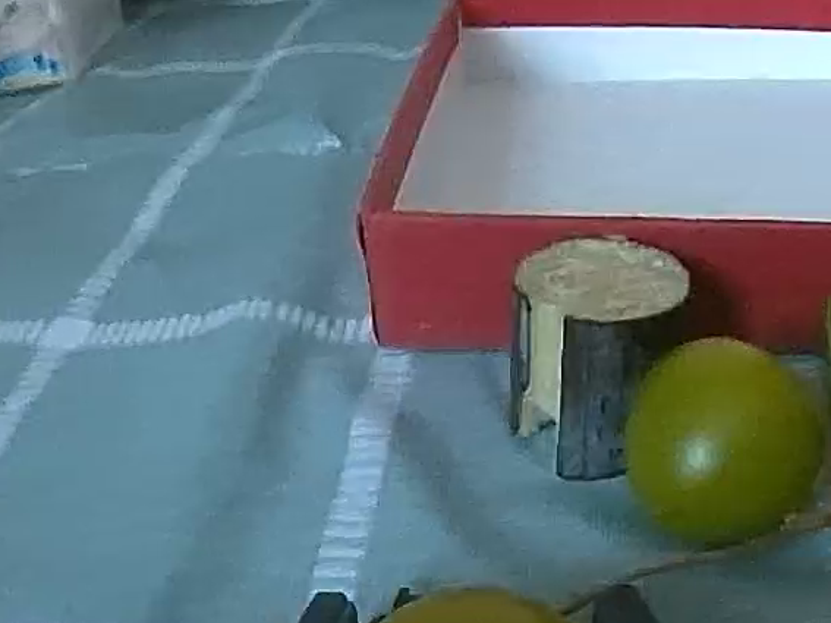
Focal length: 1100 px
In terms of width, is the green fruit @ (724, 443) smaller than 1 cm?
No.

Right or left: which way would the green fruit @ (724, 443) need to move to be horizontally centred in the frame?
left

